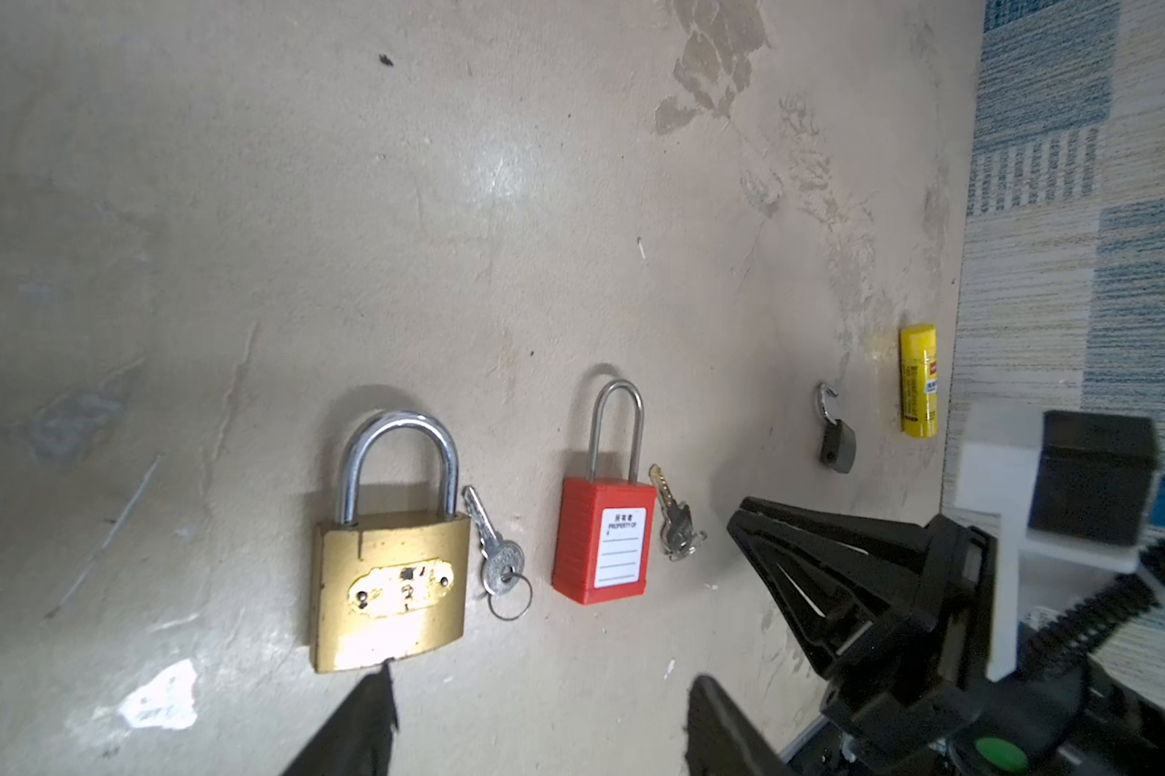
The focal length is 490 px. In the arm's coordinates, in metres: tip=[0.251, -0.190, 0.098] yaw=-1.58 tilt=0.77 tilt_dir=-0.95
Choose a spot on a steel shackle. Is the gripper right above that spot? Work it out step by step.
Steel shackle: at (385, 422)
Going straight down, the gripper lands at: (394, 598)
Offset right in the image ≈ 0.000 m
Offset up in the image ≈ 0.049 m
Image right, in the arm's axes = (cos(yaw), sin(yaw)) = (cos(-1.58), sin(-1.58)) = (-0.009, -1.000)
Image up, in the arm's axes = (-sin(yaw), cos(yaw)) = (1.000, -0.009)
Move = offset right × image right + offset up × image up = 0.000 × (-0.009, -1.000) + 0.049 × (1.000, -0.009) = (0.049, 0.000) m
New position = tip + move = (0.251, -0.190) + (0.049, 0.000) = (0.300, -0.190) m
Distance to move = √(0.049² + 0.000²) = 0.049 m
Lined up (within 0.02 m)? 0.049 ≥ 0.02, so no
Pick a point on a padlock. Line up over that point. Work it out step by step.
Padlock: at (390, 559)
Going straight down, the gripper lands at: (394, 598)
Offset right in the image ≈ -0.001 m
Offset up in the image ≈ 0.011 m
Image right, in the arm's axes = (cos(yaw), sin(yaw)) = (cos(-1.58), sin(-1.58)) = (-0.009, -1.000)
Image up, in the arm's axes = (-sin(yaw), cos(yaw)) = (1.000, -0.009)
Move = offset right × image right + offset up × image up = -0.001 × (-0.009, -1.000) + 0.011 × (1.000, -0.009) = (0.011, 0.001) m
New position = tip + move = (0.251, -0.190) + (0.011, 0.001) = (0.262, -0.189) m
Distance to move = √(0.011² + 0.001²) = 0.011 m
Lined up to begin with (within 0.02 m)? 0.011 < 0.02, so yes
